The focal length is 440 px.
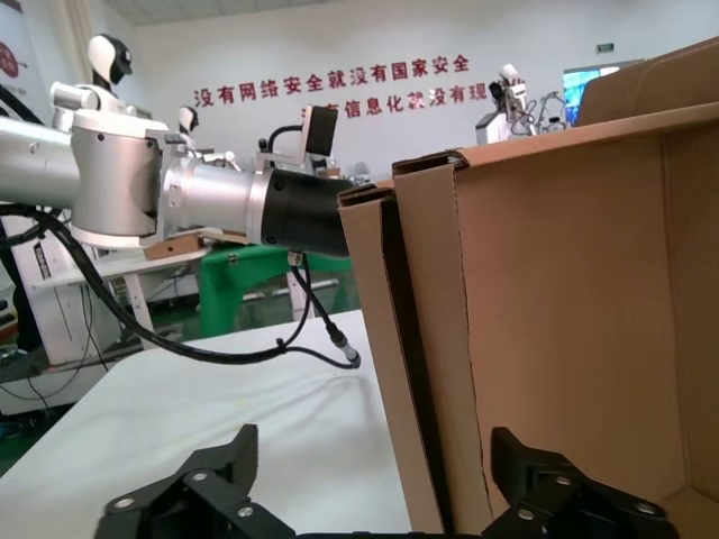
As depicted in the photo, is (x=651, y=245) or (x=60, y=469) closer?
(x=651, y=245)

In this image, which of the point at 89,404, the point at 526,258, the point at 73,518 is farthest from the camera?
the point at 89,404

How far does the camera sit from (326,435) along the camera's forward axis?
1.475 feet

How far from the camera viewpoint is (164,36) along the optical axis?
3785 millimetres

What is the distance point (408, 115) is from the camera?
4.255 meters

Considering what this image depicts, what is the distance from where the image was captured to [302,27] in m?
3.967

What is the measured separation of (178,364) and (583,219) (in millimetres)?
614

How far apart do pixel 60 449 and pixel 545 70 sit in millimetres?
4964

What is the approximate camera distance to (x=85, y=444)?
0.482 meters

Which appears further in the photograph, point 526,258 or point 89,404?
point 89,404

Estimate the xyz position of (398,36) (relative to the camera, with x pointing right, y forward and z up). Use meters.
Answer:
(0.342, 4.106, 2.211)

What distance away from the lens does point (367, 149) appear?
4.247 metres

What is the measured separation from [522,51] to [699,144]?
15.721 ft

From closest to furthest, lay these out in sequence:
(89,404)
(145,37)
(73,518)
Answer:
(73,518) < (89,404) < (145,37)

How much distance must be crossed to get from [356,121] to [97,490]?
4120 millimetres

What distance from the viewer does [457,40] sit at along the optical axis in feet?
13.752

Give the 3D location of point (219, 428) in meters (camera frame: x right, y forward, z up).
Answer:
(-0.157, 0.483, -0.173)

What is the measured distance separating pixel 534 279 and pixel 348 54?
14.284 feet

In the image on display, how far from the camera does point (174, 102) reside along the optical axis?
3885mm

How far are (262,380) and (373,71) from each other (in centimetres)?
409.2

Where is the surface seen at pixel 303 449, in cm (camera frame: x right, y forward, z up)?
(-5.7, 43.1, -17.5)

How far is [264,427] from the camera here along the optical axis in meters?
0.476

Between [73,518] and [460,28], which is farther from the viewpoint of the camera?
[460,28]
